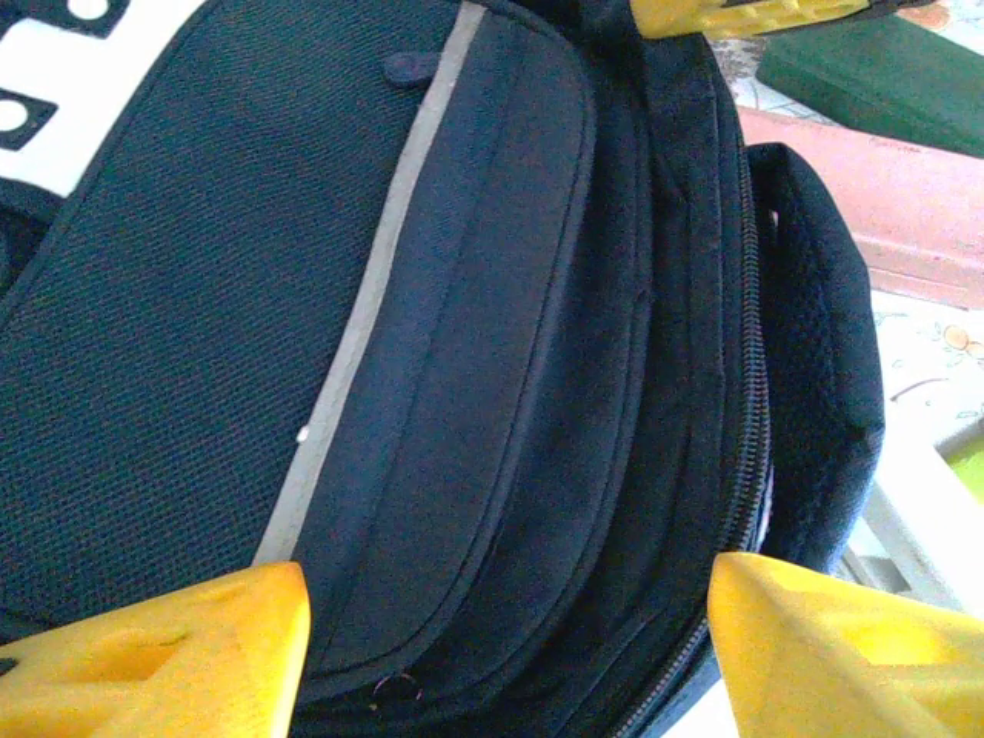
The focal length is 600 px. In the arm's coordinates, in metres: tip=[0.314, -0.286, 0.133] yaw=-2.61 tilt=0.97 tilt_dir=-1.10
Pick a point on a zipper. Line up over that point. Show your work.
Zipper: pixel (740, 526)
Where the gripper would land: (488, 629)
Gap right in the image ≈ 0.050 m
Gap up in the image ≈ 0.017 m
Image right, in the arm's axes = (cos(yaw), sin(yaw)) = (cos(-2.61), sin(-2.61)) = (-0.862, -0.507)
Image up, in the arm's axes = (-sin(yaw), cos(yaw)) = (0.507, -0.862)
Move = gap right * image right + gap up * image up = 0.050 * (-0.862, -0.507) + 0.017 * (0.507, -0.862) = (-0.034, -0.040) m
New position = tip + move = (0.314, -0.286) + (-0.034, -0.040) = (0.280, -0.326) m
Length of the move = sqrt((-0.034)^2 + (-0.040)^2) = 0.052 m
Lined up before moving (within 0.02 m)? 0.052 >= 0.02, so no
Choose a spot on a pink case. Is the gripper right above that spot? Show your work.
Pink case: pixel (910, 200)
Where the gripper would land: (488, 629)
Gap right in the image ≈ 0.185 m
Gap up in the image ≈ 0.175 m
Image right, in the arm's axes = (cos(yaw), sin(yaw)) = (cos(-2.61), sin(-2.61)) = (-0.862, -0.507)
Image up, in the arm's axes = (-sin(yaw), cos(yaw)) = (0.507, -0.862)
Move = gap right * image right + gap up * image up = 0.185 * (-0.862, -0.507) + 0.175 * (0.507, -0.862) = (-0.071, -0.245) m
New position = tip + move = (0.314, -0.286) + (-0.071, -0.245) = (0.243, -0.531) m
Length of the move = sqrt((-0.071)^2 + (-0.245)^2) = 0.255 m
Lined up (within 0.02 m)? 0.255 >= 0.02, so no
